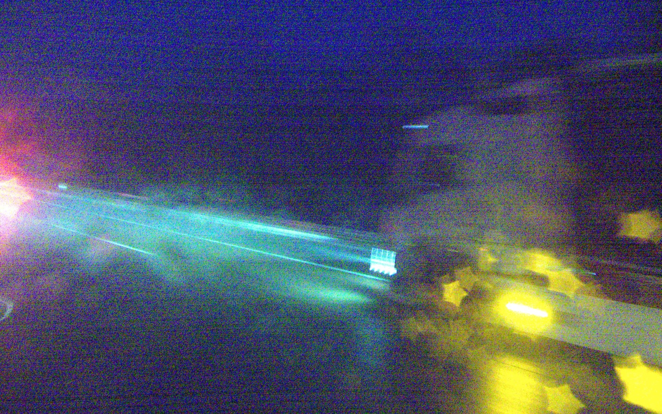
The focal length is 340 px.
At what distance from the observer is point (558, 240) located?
480cm

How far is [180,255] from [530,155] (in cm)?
817

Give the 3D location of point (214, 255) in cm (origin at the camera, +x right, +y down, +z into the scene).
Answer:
(-342, 109, 989)

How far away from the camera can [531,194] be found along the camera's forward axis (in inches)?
197

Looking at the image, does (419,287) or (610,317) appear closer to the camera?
(610,317)

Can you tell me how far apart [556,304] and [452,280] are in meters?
1.41

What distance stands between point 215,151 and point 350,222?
27.2 meters

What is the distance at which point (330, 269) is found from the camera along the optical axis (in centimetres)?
1001

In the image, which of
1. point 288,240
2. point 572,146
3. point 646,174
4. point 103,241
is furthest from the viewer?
point 288,240

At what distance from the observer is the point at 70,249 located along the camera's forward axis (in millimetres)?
7731

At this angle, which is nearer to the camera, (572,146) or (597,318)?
(597,318)

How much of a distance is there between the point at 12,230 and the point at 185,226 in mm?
9976

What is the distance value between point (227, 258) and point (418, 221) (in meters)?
5.78

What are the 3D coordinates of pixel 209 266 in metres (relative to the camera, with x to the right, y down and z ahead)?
(-2.92, 1.14, 8.05)

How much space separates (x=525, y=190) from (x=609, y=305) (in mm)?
1766

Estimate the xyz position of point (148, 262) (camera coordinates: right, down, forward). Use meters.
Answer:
(-4.04, 0.97, 7.46)

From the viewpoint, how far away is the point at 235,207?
31741 mm

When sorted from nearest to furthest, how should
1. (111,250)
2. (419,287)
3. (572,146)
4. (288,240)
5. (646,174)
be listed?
(646,174), (572,146), (419,287), (111,250), (288,240)

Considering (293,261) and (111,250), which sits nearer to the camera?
(111,250)

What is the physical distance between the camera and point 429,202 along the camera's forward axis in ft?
18.7

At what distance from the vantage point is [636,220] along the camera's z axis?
4333 mm

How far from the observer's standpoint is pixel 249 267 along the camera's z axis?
8.54m

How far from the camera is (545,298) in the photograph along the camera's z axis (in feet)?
15.7
